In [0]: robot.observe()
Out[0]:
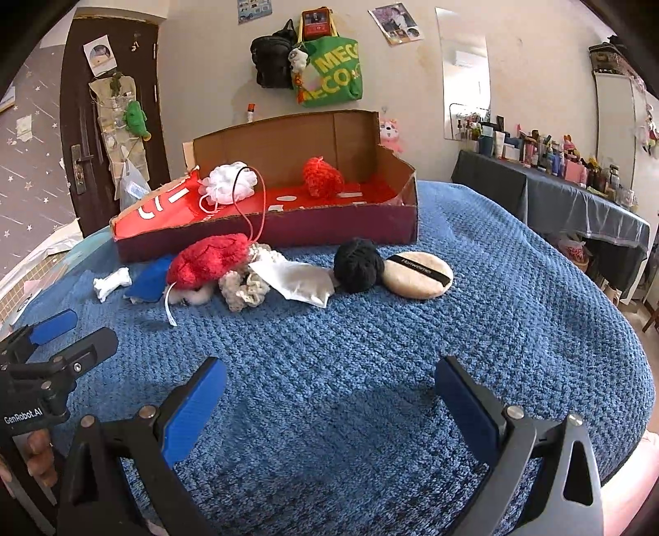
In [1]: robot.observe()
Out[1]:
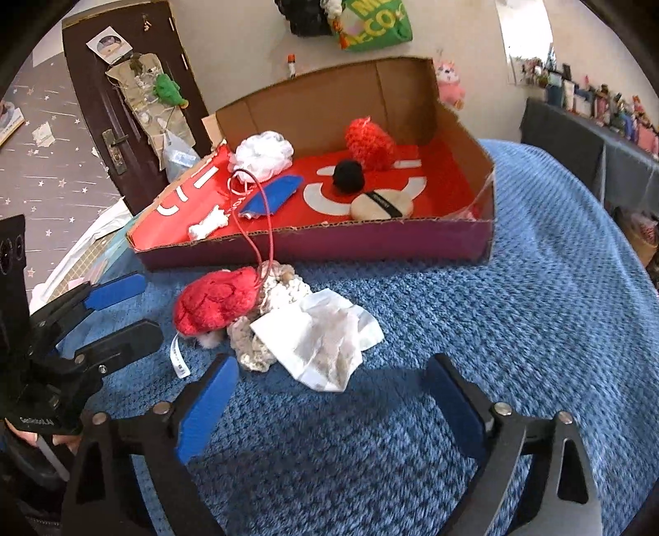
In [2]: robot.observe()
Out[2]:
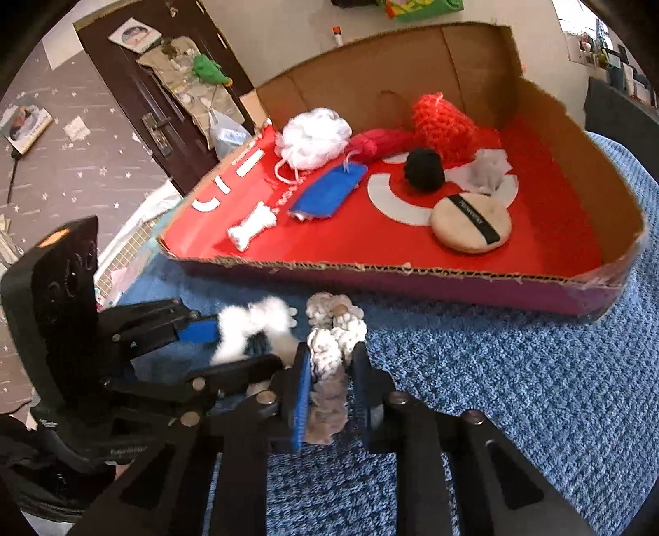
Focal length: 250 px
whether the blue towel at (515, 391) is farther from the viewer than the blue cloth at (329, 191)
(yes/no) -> No.
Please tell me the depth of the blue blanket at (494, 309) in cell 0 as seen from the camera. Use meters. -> 0.144
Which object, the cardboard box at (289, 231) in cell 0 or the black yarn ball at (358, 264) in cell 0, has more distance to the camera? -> cardboard box
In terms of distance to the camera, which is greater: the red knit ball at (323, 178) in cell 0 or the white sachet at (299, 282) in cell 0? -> red knit ball
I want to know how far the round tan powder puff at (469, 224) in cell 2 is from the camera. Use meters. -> 0.131
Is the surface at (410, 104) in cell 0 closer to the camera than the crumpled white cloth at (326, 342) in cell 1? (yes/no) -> No.
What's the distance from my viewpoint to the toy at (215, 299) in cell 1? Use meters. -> 0.135
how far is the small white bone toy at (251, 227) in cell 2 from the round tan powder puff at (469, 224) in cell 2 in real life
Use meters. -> 0.186
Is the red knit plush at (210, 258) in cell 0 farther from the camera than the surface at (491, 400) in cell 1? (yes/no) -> Yes.
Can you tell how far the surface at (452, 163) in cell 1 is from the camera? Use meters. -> 0.204
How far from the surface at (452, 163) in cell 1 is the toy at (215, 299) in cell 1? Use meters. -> 0.235
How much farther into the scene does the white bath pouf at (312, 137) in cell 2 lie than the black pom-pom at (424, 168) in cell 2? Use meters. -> 0.100
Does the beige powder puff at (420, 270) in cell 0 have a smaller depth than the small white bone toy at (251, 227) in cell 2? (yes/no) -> Yes.
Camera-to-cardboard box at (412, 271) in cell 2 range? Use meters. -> 0.094
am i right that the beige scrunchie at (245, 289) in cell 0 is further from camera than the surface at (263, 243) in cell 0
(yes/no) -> No.
